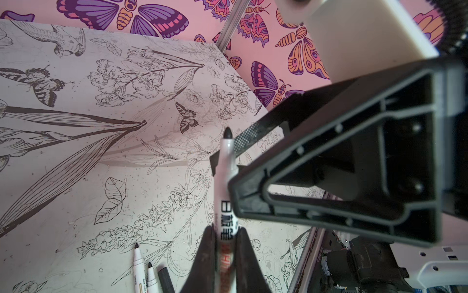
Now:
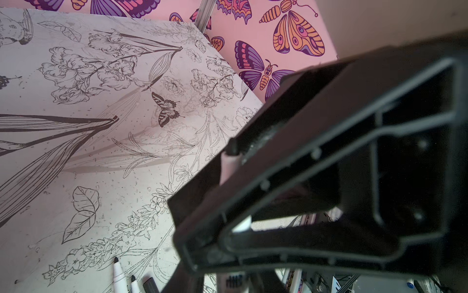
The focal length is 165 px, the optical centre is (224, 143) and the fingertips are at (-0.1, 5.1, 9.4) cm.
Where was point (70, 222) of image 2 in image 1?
[101, 206]
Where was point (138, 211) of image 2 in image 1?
[158, 205]
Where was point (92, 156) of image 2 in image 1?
[123, 152]
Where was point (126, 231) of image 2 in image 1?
[146, 222]
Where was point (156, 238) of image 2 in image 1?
[172, 232]
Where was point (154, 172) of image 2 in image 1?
[173, 173]
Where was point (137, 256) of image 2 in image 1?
[154, 246]
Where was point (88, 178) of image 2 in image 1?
[118, 171]
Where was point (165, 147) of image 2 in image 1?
[184, 151]
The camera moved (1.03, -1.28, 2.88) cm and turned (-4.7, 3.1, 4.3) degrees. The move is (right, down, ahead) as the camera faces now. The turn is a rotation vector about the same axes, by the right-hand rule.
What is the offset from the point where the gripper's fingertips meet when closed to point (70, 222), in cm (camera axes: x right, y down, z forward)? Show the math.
Same point in image 1: (101, 206)
Lens distortion: small
With the camera's turn undone = (101, 206) rotated by (4.7, -3.1, -4.3) degrees = (95, 203)
Disparity in x = 95 - 70 = 25 px
Pixels from centre = 95 - 224 = -129 px
Depth = (focal length * move right - pixels from centre * move ahead) / disparity = (165 * 1.03 - (-129) * 2.88) / 25 = (169.95 - (-371.52)) / 25 = 541.47 / 25 = 21.7 cm
Right of the camera ~ -20.4 cm
Down from the camera ~ 9.8 cm
From the fingertips = (right, down, depth) - fingertips = (-20.4, 9.8, 21.7) - (-0.1, 5.1, 9.4) = (-20.3, 4.7, 12.3) cm
Between the fingers? no
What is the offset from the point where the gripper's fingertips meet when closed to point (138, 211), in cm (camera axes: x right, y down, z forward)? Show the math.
Same point in image 1: (158, 205)
Lens distortion: small, but non-square pixels can throw off triangulation
Estimated depth ~ 25.6 cm
Right of the camera ~ -13.3 cm
Down from the camera ~ 9.9 cm
From the fingertips = (right, down, depth) - fingertips = (-13.3, 9.9, 25.6) - (-0.1, 5.1, 9.4) = (-13.2, 4.8, 16.2) cm
Between the fingers? no
